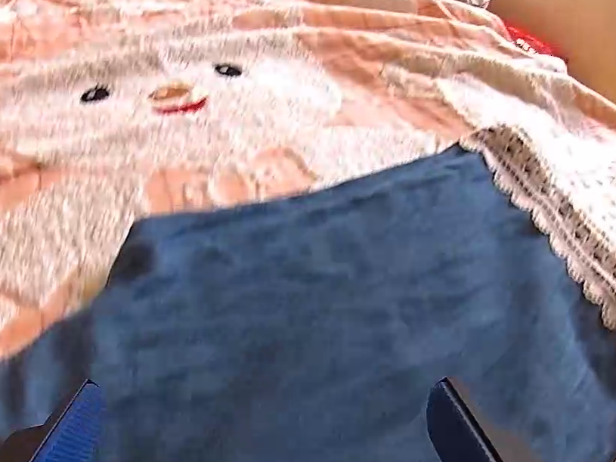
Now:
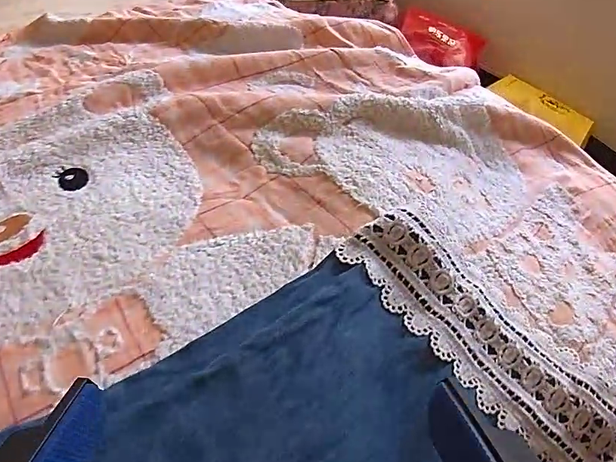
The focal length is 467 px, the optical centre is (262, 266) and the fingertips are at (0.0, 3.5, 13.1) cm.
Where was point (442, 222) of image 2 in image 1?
[539, 142]
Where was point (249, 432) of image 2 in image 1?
[399, 239]
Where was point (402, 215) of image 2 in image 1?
[510, 126]
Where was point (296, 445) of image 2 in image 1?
[436, 255]
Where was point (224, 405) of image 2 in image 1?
[378, 218]
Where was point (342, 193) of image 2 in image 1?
[457, 116]
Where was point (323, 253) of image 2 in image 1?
[443, 151]
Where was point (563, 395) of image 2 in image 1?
out of view
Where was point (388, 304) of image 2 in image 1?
[498, 185]
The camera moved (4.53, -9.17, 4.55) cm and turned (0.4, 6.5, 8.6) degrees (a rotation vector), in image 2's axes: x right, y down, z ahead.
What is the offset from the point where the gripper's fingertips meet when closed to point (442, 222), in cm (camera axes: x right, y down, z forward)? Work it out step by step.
In image 1: (539, 142)
Lens distortion: too large to triangulate
Estimated depth ≈ 31.1 cm
Right of the camera ≈ 12.7 cm
Down from the camera ≈ -3.1 cm
From the fingertips = (right, down, depth) - fingertips = (12.7, -3.1, 31.1) - (0.0, 3.5, 13.1) = (12.7, -6.6, 18.0) cm
If I closed now, would that point be between the fingertips? no
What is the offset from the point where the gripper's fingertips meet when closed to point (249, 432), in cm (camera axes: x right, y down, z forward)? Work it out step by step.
In image 1: (399, 239)
Lens distortion: small
Corrected for the turn = (399, 239) rotated by (-0.4, -6.5, -8.6) degrees = (338, 227)
Shift in y = 227 - 432 = -205 px
Pixels from centre = 227 - 266 = -39 px
Depth = (focal length × move down - pixels from centre × move ahead) / shift = (467 × (-9.17) - (-39) × 4.55) / (-205) = (-4282.39 - (-177.45)) / (-205) = -4104.94 / (-205) = 20.0 cm
Right of the camera ≈ -0.6 cm
Down from the camera ≈ 7.5 cm
From the fingertips = (right, down, depth) - fingertips = (-0.6, 7.5, 20.0) - (0.0, 3.5, 13.1) = (-0.6, 4.0, 6.9) cm
If I closed now, would that point be between the fingertips? no
